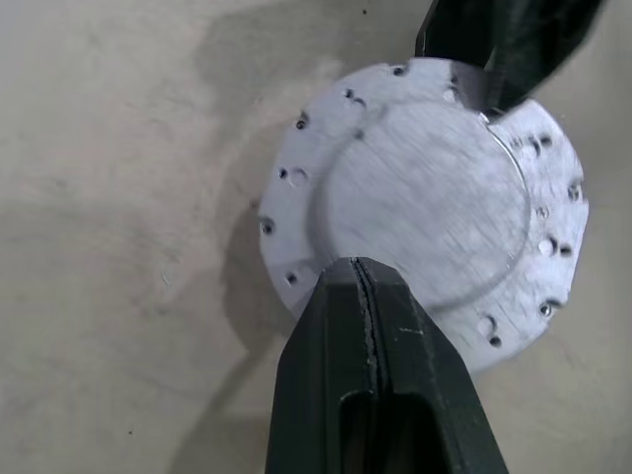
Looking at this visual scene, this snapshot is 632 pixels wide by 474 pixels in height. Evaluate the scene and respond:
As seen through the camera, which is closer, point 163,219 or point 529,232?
point 529,232

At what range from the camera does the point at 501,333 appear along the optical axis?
0.347 ft

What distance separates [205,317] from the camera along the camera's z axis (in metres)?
0.142

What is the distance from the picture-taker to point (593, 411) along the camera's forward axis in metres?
0.130

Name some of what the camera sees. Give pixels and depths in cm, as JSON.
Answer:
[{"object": "plain grey lid", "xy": [424, 208], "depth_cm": 10.9}]

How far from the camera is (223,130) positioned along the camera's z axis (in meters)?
0.162

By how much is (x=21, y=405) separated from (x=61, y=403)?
14 mm

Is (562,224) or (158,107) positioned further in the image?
(158,107)

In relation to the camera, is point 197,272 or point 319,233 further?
point 197,272

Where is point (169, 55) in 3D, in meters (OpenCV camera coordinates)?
(-0.065, -0.080, 0.172)

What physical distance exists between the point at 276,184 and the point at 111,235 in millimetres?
79

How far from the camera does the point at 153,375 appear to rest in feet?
0.447

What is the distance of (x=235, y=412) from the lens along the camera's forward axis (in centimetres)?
13.2

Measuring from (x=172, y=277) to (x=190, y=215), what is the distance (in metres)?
0.025

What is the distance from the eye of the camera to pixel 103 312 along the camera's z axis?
144 mm

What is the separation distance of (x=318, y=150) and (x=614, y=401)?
0.129 m

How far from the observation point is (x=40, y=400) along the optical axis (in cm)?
13.4

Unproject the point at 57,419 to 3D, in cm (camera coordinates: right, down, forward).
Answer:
(-8.8, 6.3, 13.2)
